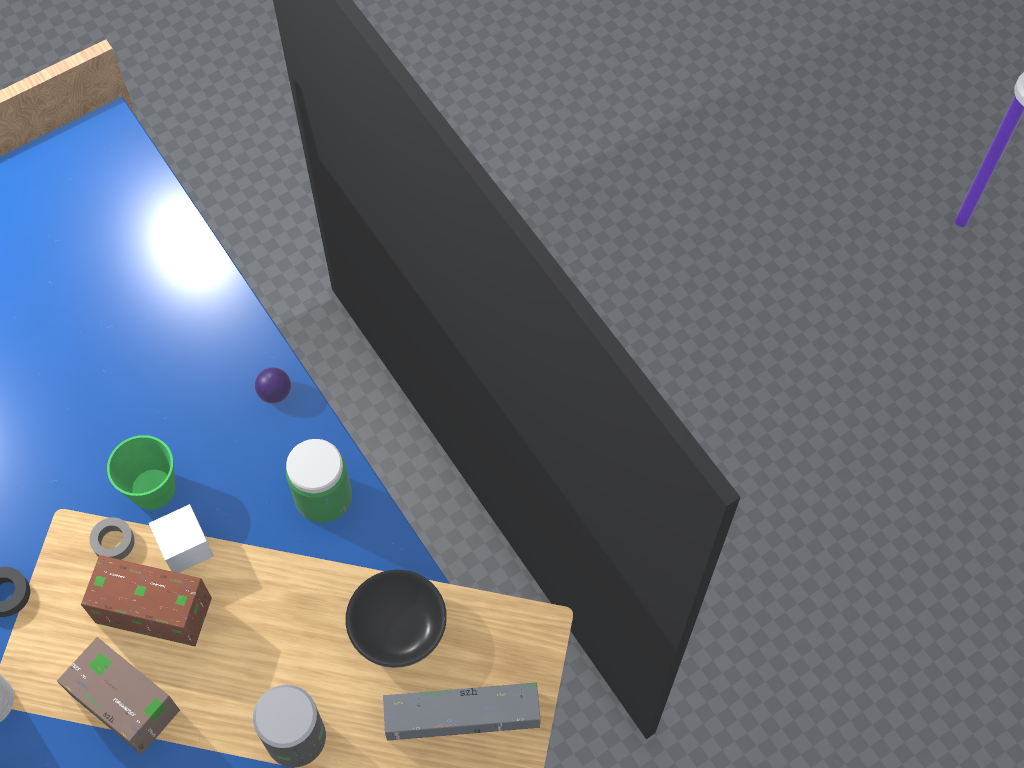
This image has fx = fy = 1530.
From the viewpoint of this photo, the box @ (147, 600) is 1.86 metres away.
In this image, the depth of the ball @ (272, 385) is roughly 2.03 metres.
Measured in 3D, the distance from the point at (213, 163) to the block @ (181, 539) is 1.54 metres.
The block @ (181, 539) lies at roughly 1.92 metres from the camera.
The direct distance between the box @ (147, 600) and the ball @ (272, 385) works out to 0.33 metres.
